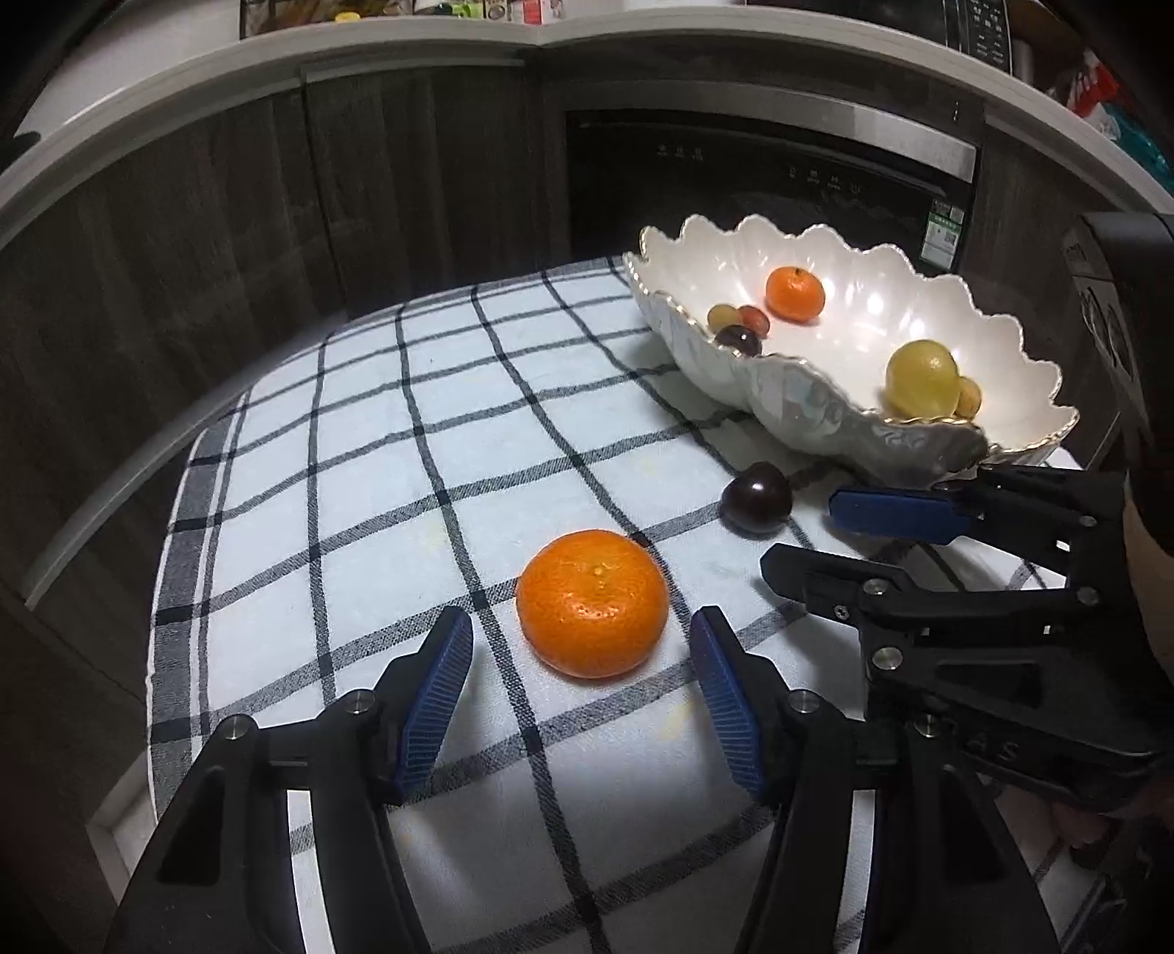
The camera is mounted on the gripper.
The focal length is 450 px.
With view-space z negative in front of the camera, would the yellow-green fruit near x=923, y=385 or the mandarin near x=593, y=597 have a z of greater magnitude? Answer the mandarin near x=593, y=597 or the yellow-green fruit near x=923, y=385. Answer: the yellow-green fruit
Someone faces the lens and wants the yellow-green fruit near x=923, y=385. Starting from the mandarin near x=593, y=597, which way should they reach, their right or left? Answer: left
